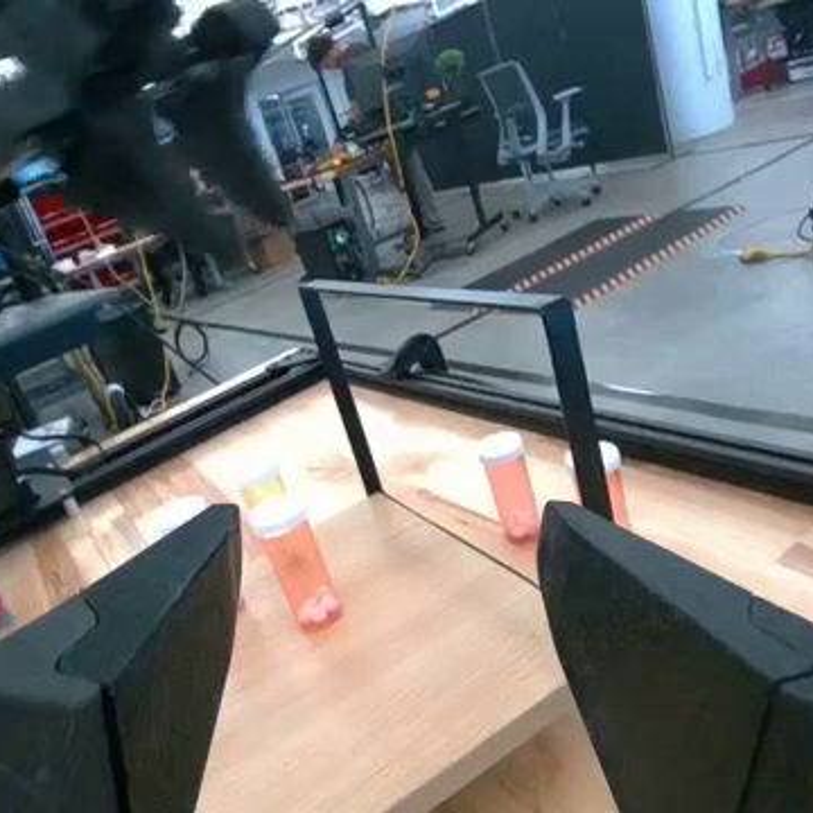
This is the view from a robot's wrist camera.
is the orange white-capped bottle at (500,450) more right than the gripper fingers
yes
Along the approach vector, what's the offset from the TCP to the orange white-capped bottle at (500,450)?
26.4 centimeters
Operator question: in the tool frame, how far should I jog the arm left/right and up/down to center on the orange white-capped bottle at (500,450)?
right: 8.4 centimeters, down: 10.2 centimeters
